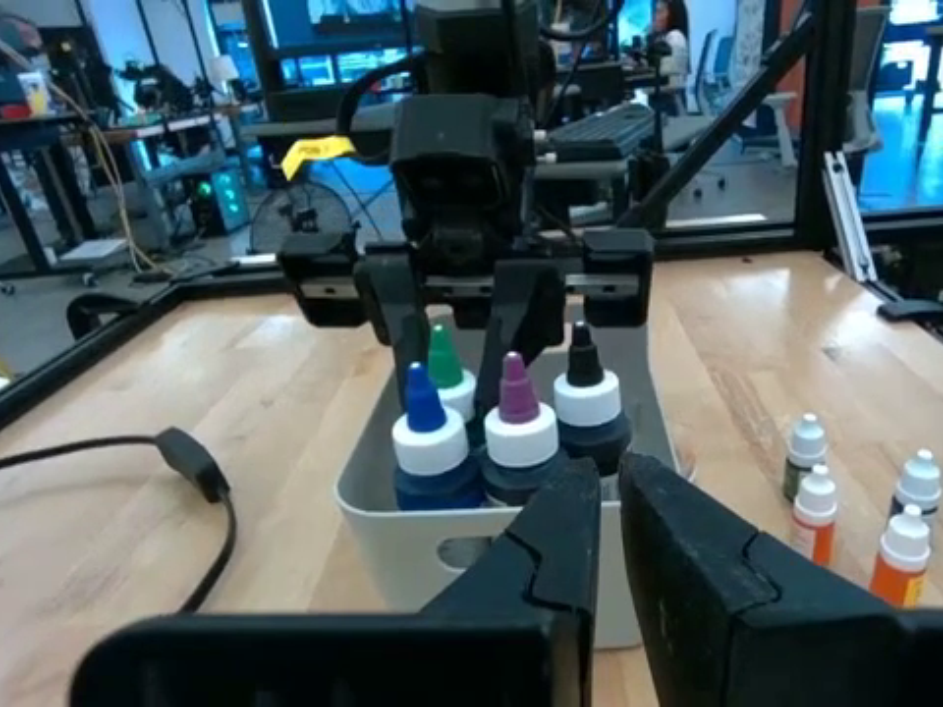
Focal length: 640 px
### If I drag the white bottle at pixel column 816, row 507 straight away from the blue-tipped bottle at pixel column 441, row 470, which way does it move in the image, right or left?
right

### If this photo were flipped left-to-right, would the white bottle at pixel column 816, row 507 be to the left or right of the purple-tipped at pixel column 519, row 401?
left

